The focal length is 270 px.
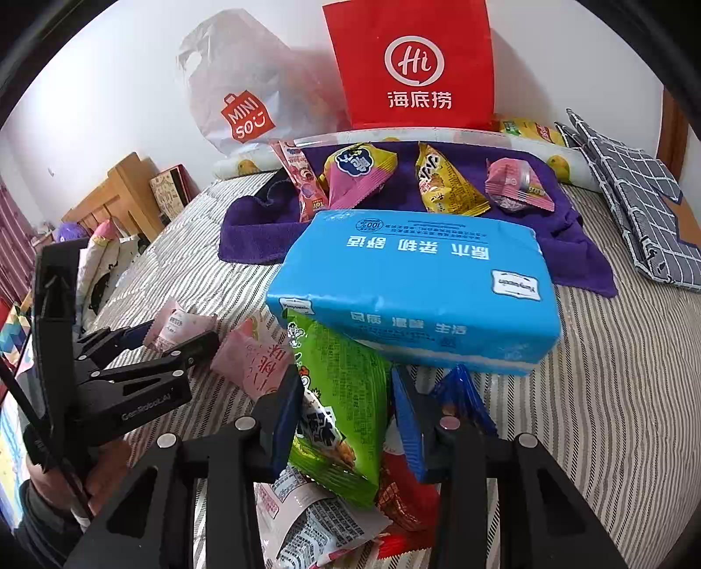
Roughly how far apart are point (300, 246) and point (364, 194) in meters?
0.113

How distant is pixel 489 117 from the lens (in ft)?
0.925

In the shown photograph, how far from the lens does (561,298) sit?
16.6 cm

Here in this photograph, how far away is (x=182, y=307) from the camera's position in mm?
215

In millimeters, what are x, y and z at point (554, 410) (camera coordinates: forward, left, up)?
(119, -127, -65)

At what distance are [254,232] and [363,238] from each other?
0.125 meters

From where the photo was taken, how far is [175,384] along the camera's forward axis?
0.124m

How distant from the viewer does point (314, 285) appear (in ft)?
0.451

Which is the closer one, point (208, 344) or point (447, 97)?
point (208, 344)

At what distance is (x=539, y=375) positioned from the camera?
13.6 cm

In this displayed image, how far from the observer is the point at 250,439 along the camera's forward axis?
0.231ft

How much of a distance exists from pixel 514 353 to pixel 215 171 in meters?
0.530

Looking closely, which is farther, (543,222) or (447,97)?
(447,97)

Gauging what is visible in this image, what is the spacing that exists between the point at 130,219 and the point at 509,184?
120.5cm

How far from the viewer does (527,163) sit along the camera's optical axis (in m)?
0.188

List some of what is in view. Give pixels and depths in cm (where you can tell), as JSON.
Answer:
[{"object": "green snack packet", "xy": [338, 372], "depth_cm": 10.7}, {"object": "checked grey cloth", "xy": [635, 197]}, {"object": "red paper bag", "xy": [416, 66]}, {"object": "red packet", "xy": [403, 495]}, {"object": "blue tissue pack", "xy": [416, 280], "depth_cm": 12.6}, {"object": "white packet", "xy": [307, 521], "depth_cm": 8.6}]

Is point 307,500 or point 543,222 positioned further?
point 543,222

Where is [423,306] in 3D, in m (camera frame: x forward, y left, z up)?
(0.118, -0.035, -0.001)
